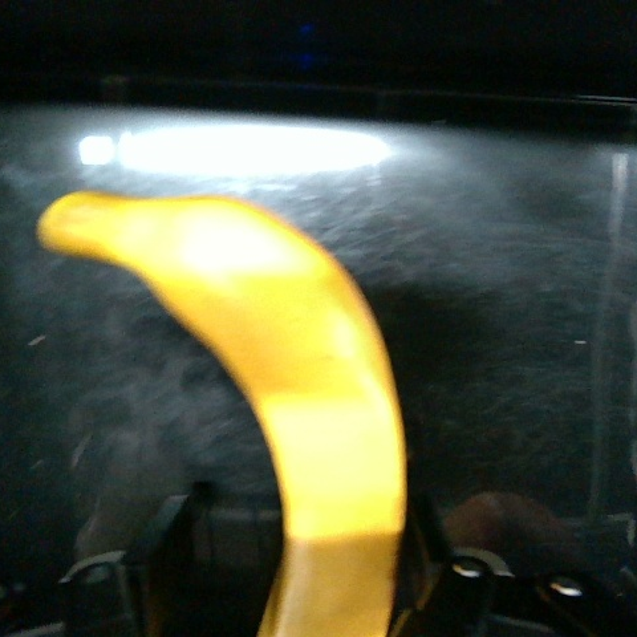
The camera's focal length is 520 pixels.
The vertical component of the banana at <243, 279>'s offset from the gripper axis, in the wrist image, is 7.6 cm up.
The left/right displacement of the banana at <243, 279> relative to the tool tip is 1.0 cm left.
